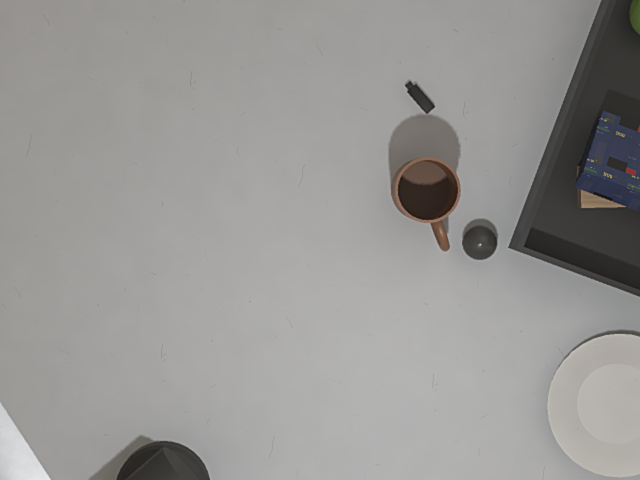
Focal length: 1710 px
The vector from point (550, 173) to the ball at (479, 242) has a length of 0.1 m.
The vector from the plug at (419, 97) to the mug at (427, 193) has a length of 0.1 m.
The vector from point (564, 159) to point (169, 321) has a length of 0.5 m.
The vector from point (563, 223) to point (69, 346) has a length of 0.6 m.
